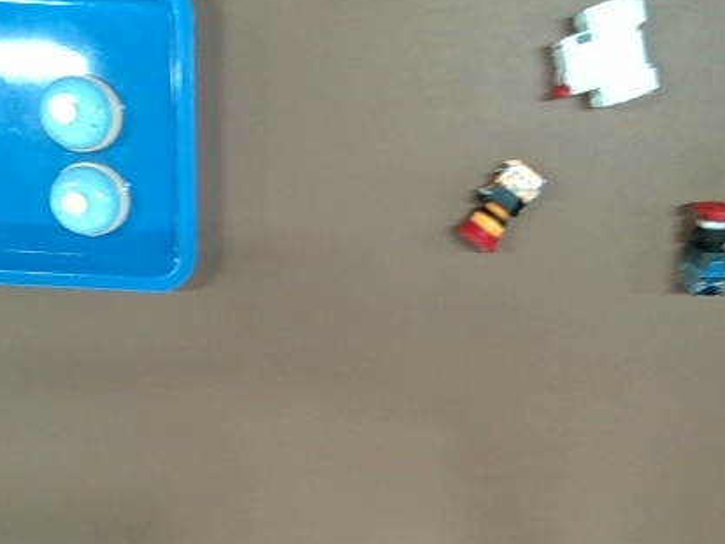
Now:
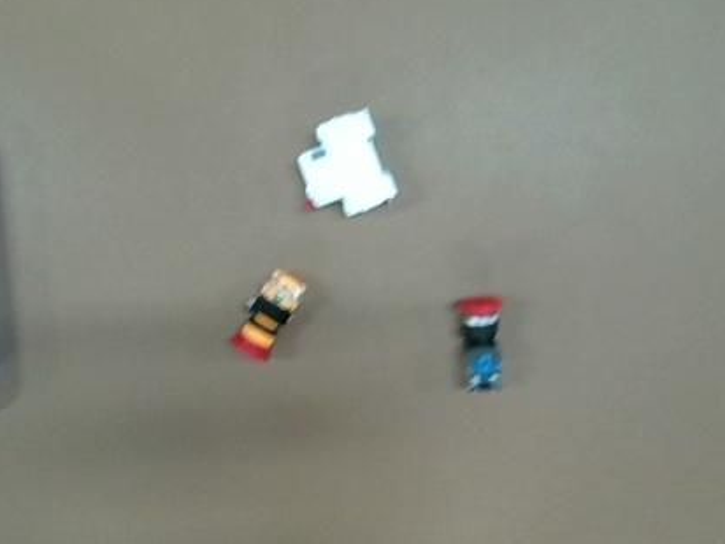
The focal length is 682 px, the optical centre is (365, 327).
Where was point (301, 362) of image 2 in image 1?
[524, 256]
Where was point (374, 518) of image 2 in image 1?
[568, 417]
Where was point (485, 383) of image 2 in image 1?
[710, 288]
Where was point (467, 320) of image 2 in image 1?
[703, 224]
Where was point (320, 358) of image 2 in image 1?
[539, 254]
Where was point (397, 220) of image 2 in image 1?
[640, 116]
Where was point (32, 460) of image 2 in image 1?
[227, 342]
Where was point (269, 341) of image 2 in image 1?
[497, 233]
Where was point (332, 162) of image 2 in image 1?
[595, 48]
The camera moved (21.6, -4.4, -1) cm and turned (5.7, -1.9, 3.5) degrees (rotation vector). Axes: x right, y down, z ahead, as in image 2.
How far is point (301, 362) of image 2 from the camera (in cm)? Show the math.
Match in image 1: (524, 256)
Lens distortion: small
Without the rotation = (524, 256) rotated by (-5.7, 1.9, -3.5) degrees = (544, 313)
Disparity in x = 544 - 301 = 243 px
Pixels from centre = 544 - 365 = 179 px
Depth = (focal length * move right - pixels from centre * move ahead) / disparity = (682 * 21.6 - 179 * (-1)) / 243 = (14731.2 - (-179)) / 243 = 14910.2 / 243 = 61.4 cm
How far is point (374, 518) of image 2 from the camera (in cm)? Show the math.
Match in image 1: (568, 417)
Lens distortion: small
Without the rotation = (568, 417) rotated by (-5.7, 1.9, -3.5) degrees = (604, 475)
Disparity in x = 604 - 374 = 230 px
Pixels from centre = 604 - 365 = 239 px
Depth = (focal length * move right - pixels from centre * move ahead) / disparity = (682 * 21.6 - 239 * (-1)) / 230 = (14731.2 - (-239)) / 230 = 14970.2 / 230 = 65.1 cm
